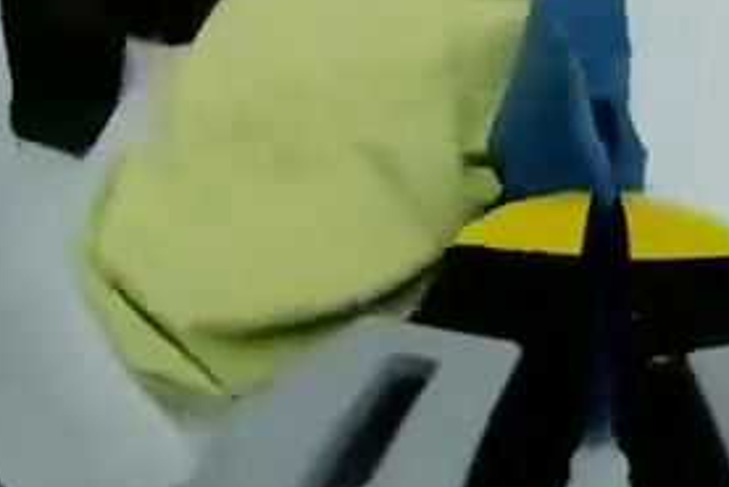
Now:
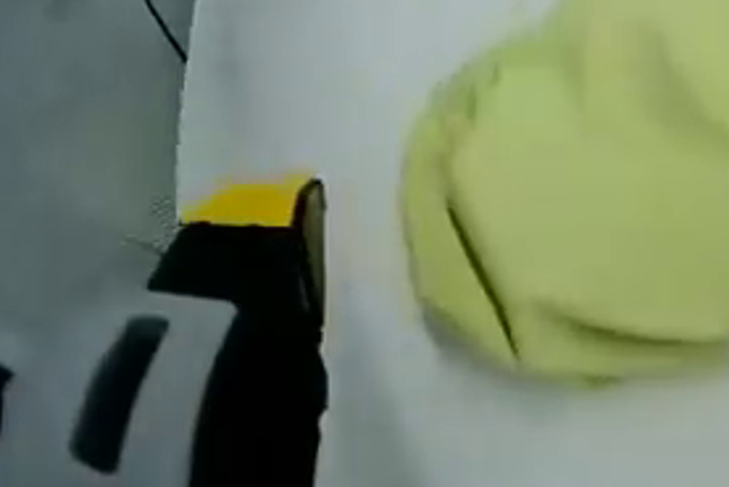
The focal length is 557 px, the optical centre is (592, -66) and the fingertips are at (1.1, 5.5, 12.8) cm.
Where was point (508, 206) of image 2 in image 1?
[158, 266]
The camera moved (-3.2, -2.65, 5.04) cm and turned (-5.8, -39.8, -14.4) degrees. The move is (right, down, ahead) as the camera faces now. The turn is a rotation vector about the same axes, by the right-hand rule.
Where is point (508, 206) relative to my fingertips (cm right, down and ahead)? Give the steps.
Match in image 1: (158, 266)
Lens distortion: too large to triangulate
Depth by eye ~ 20.5 cm
Right of the camera ~ -3.4 cm
Down from the camera ~ 11.0 cm
From the fingertips = (right, down, depth) - fingertips = (-3.4, 11.0, 20.5) - (1.1, 5.5, 12.8) = (-4.5, 5.5, 7.7) cm
Between the fingers? no
